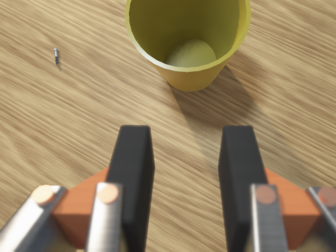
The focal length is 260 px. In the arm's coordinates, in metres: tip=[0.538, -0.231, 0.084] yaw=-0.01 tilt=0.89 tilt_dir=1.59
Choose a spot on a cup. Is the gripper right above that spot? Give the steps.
Cup: at (188, 24)
Going straight down, the gripper lands at: (192, 157)
Gap right in the image ≈ -0.003 m
Gap up in the image ≈ 0.130 m
Image right, in the arm's axes = (cos(yaw), sin(yaw)) = (cos(-0.01), sin(-0.01)) = (1.000, -0.010)
Image up, in the arm's axes = (-sin(yaw), cos(yaw)) = (0.010, 1.000)
Move = gap right × image right + gap up × image up = -0.003 × (1.000, -0.010) + 0.130 × (0.010, 1.000) = (-0.002, 0.130) m
New position = tip + move = (0.538, -0.231) + (-0.002, 0.130) = (0.536, -0.101) m
Distance to move = √((-0.002)² + 0.130²) = 0.130 m
Lined up (within 0.02 m)? 0.130 ≥ 0.02, so no
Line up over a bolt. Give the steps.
Bolt: at (56, 56)
Going straight down, the gripper lands at: (192, 157)
Gap right in the image ≈ -0.148 m
Gap up in the image ≈ 0.109 m
Image right, in the arm's axes = (cos(yaw), sin(yaw)) = (cos(-0.01), sin(-0.01)) = (1.000, -0.010)
Image up, in the arm's axes = (-sin(yaw), cos(yaw)) = (0.010, 1.000)
Move = gap right × image right + gap up × image up = -0.148 × (1.000, -0.010) + 0.109 × (0.010, 1.000) = (-0.147, 0.110) m
New position = tip + move = (0.538, -0.231) + (-0.147, 0.110) = (0.391, -0.121) m
Distance to move = √((-0.147)² + 0.110²) = 0.184 m
Lined up already (within 0.02 m)? 0.184 ≥ 0.02, so no
